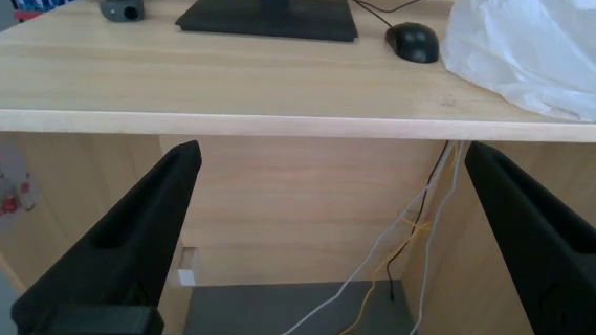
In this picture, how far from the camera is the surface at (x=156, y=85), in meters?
0.307 meters

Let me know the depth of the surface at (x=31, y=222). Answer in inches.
16.5 inches

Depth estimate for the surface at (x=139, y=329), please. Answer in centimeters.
6.2 centimeters

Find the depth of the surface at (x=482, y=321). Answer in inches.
30.1 inches

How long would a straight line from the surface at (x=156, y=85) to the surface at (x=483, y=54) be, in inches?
12.4 inches

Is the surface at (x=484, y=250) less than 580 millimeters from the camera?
no

